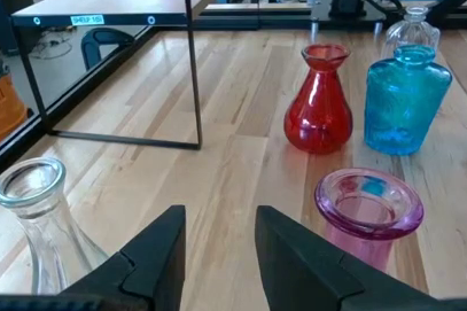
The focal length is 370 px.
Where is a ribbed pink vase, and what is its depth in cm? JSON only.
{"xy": [368, 204], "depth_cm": 12.9}
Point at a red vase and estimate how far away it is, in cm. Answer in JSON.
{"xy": [318, 121], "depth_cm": 36.5}
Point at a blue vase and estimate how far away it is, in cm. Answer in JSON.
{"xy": [410, 80], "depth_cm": 33.1}
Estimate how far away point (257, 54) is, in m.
0.62
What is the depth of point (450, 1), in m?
0.61
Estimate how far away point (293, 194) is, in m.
0.34
